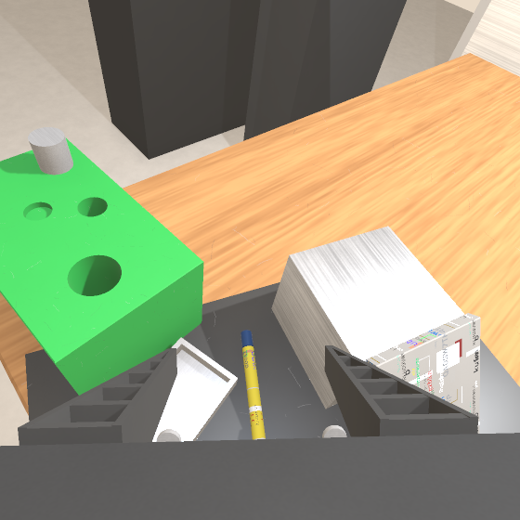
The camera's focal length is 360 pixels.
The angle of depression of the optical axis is 51°.
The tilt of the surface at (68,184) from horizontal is 0°.
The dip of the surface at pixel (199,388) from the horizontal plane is 0°.
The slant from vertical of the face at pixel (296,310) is 0°.
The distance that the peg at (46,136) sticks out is 20 mm.
